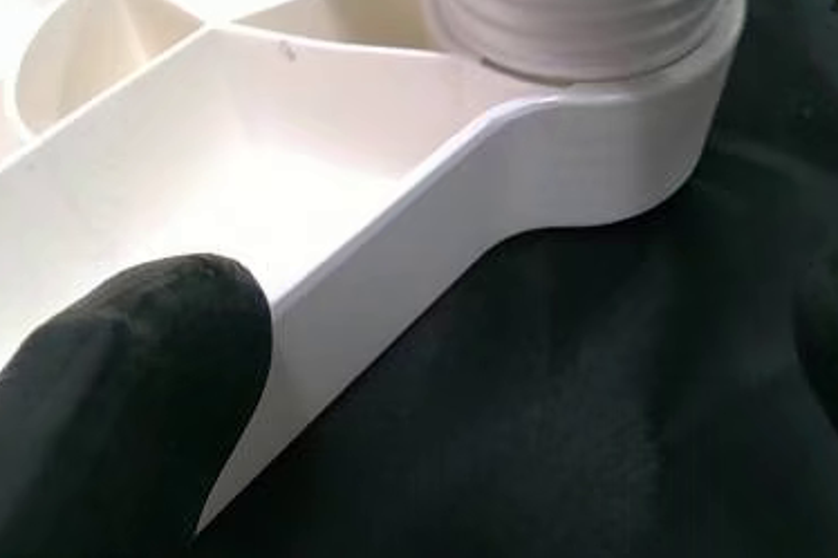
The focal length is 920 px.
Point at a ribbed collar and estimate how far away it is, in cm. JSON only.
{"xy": [585, 3], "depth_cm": 13.7}
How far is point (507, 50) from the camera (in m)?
0.146
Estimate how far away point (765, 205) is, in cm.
18.4
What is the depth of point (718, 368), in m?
0.161
